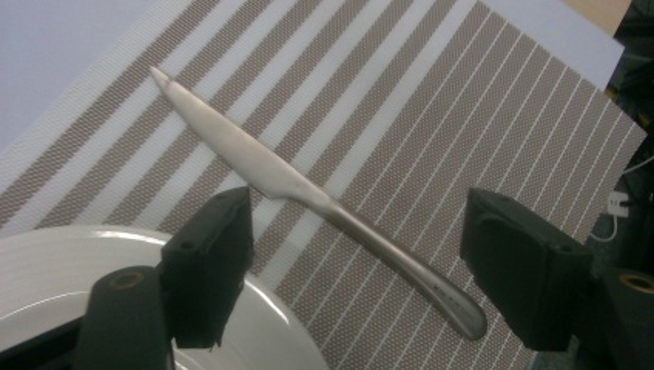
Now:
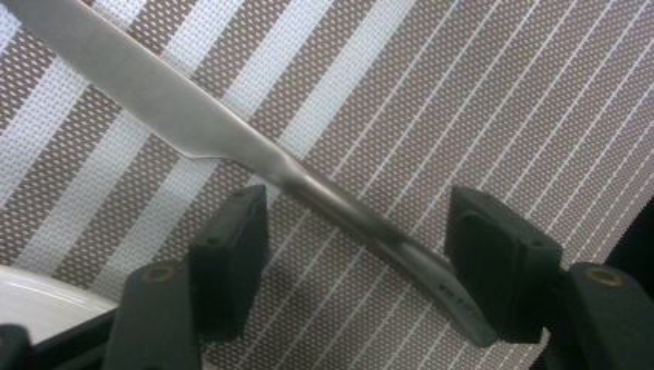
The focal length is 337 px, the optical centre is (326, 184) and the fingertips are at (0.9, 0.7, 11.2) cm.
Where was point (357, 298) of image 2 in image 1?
[372, 303]
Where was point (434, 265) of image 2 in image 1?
[429, 274]
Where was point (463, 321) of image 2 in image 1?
[457, 318]
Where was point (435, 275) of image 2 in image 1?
[430, 279]
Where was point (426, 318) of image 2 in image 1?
[428, 317]
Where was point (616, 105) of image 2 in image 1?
[559, 131]
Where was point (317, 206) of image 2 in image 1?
[348, 229]
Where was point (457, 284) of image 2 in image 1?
[447, 285]
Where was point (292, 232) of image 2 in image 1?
[330, 248]
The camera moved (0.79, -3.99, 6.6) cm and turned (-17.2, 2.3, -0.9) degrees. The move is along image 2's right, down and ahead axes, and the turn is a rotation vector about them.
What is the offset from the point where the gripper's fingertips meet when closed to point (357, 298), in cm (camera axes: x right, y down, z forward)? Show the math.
Same point in image 1: (372, 303)
Lens distortion: small
Without the rotation = (372, 303) rotated by (17.2, -2.3, 0.9) degrees = (355, 198)
Disparity in y = 198 - 298 = -100 px
Pixels from centre = 198 - 184 = 14 px
Depth = (focal length * move down - pixels from centre * move ahead) / disparity = (337 * (-3.99) - 14 * 6.6) / (-100) = (-1344.63 - 92.4) / (-100) = -1437.03 / (-100) = 14.4 cm
Right of the camera = (x - centre x) * depth / focal length = (357 - 326) * 14.4 / 337 = 1.3 cm
Down from the camera = (y - centre y) * depth / focal length = (298 - 184) * 14.4 / 337 = 4.9 cm
Offset = (right, down, depth) - fingertips = (1.3, 4.9, 14.4) - (0.9, 0.7, 11.2) = (0.4, 4.2, 3.2) cm
If I closed now, would that point be between the fingertips? no
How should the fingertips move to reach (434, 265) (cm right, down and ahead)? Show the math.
Same point in image 1: (429, 274)
Lens distortion: small
Without the rotation = (429, 274) rotated by (17.2, -2.3, 0.9) degrees = (411, 172)
Disparity in y = 172 - 265 = -93 px
Pixels from centre = 172 - 184 = -12 px
Depth = (focal length * move down - pixels from centre * move ahead) / disparity = (337 * (-3.99) - (-12) * 6.6) / (-93) = (-1344.63 - (-79.2)) / (-93) = -1265.43 / (-93) = 13.6 cm
Right of the camera = (x - centre x) * depth / focal length = (434 - 326) * 13.6 / 337 = 4.4 cm
Down from the camera = (y - centre y) * depth / focal length = (265 - 184) * 13.6 / 337 = 3.3 cm
Offset = (right, down, depth) - fingertips = (4.4, 3.3, 13.6) - (0.9, 0.7, 11.2) = (3.5, 2.6, 2.4) cm
If I closed now, would that point be between the fingertips? no
